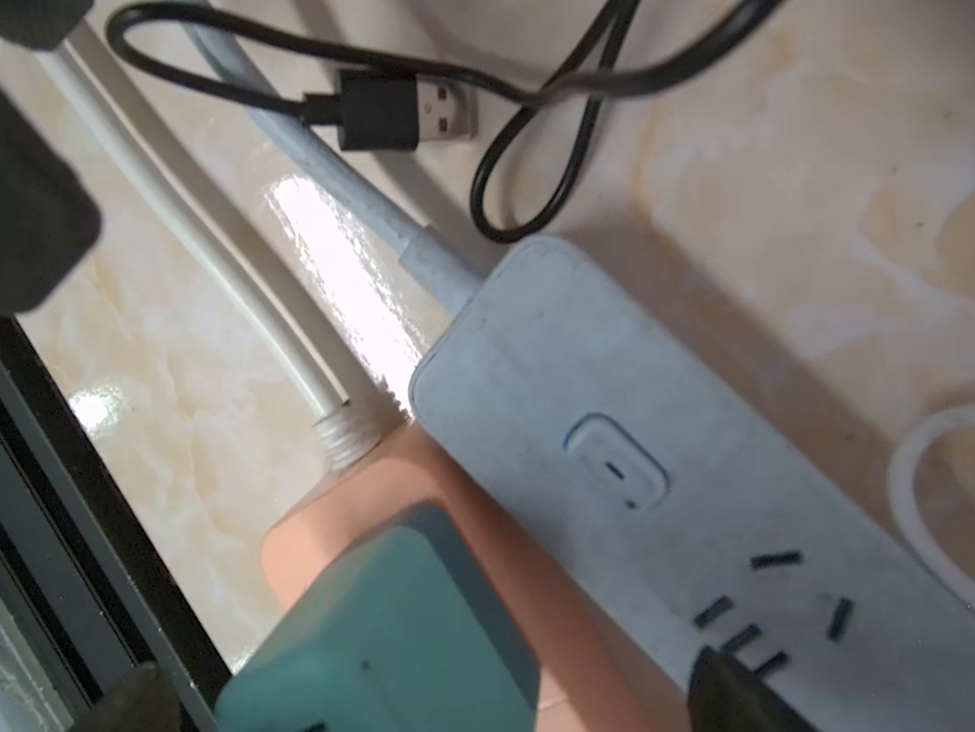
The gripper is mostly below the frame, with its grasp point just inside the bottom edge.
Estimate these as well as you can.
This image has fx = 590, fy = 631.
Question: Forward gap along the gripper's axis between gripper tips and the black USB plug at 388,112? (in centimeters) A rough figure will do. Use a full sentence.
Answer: Only counting the approach direction, the black USB plug at 388,112 is forward of the fingertip plane by 7 centimeters.

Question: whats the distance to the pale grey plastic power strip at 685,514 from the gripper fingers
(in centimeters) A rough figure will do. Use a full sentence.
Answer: The pale grey plastic power strip at 685,514 lies roughly 5 centimeters from the fingertips.

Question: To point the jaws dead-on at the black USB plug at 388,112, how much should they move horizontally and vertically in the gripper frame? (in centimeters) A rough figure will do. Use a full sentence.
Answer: The in-plane displacement from the gripper axis to the black USB plug at 388,112 amounts to 1 centimeter left and 8 centimeters up.

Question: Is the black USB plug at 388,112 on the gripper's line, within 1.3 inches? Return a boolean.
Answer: False

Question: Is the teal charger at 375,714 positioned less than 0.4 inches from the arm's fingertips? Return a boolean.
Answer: False

